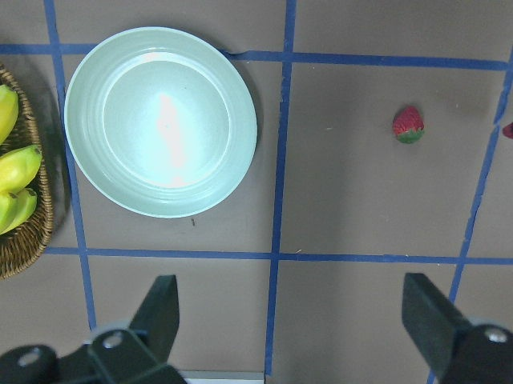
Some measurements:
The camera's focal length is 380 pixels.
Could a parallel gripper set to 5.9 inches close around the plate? No.
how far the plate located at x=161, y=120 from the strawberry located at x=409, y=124 10.3 inches.
